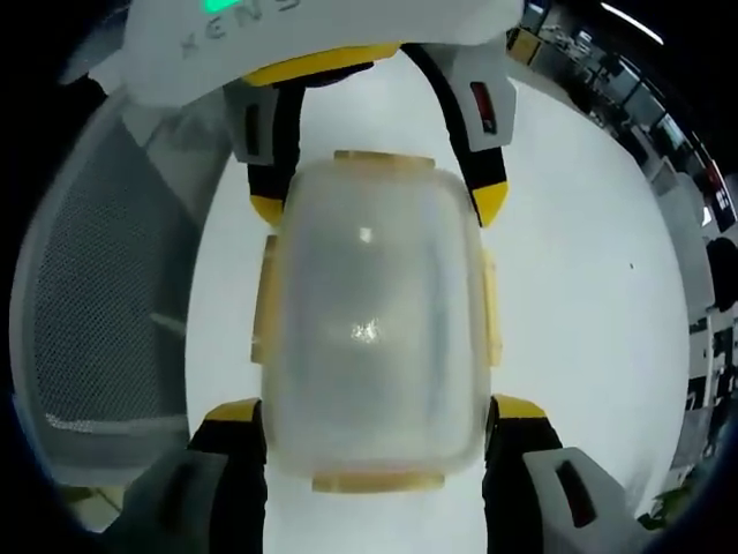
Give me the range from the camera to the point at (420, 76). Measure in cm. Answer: 29.9
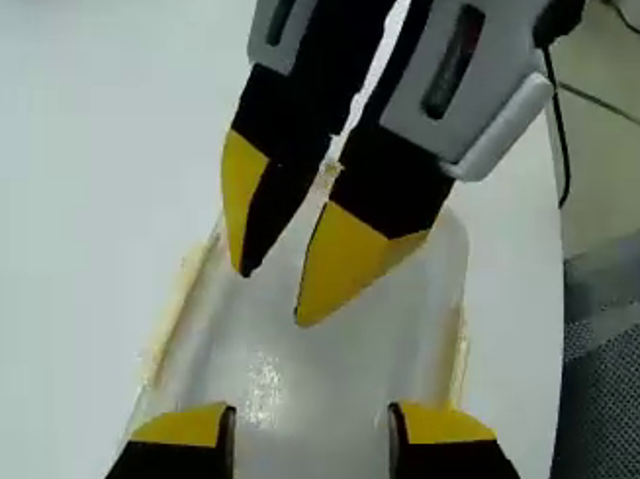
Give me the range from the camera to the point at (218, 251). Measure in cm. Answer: 24.2
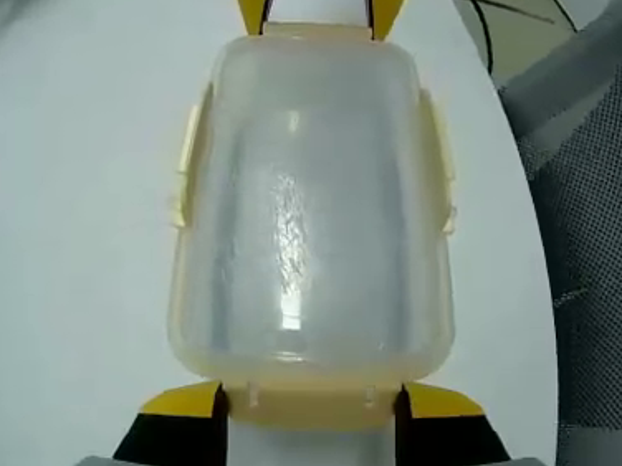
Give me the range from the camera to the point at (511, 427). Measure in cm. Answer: 16.9
